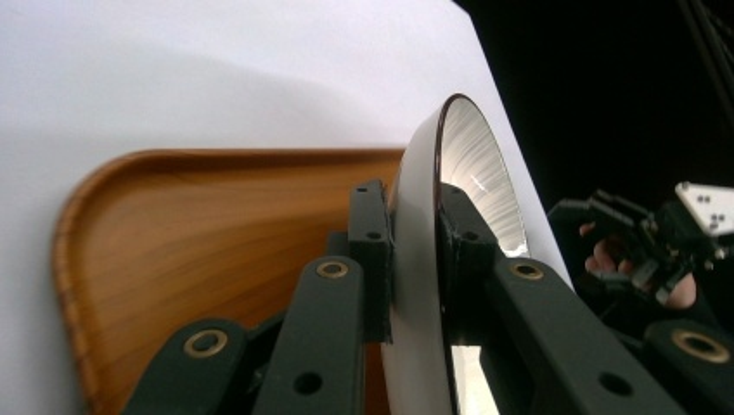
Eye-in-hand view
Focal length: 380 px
**The point at [258, 123] is how far from the camera?**
7.0 inches

**What is the distance between the camera and the point at [676, 274]?**
14.2 inches

**Find the depth of the point at [490, 274].**
3.1 inches

**how far past the point at [154, 158] is the point at [537, 234], depth-wise**
15.3 inches

